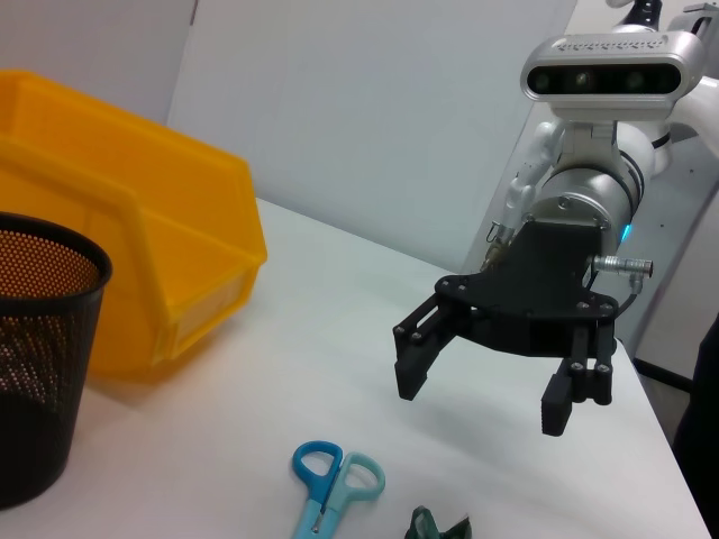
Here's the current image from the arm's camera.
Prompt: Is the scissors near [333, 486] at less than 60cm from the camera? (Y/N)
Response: Y

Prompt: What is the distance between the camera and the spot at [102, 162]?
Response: 49.5cm

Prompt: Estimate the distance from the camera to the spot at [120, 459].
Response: 34.9cm

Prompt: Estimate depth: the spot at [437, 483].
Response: 41.8cm

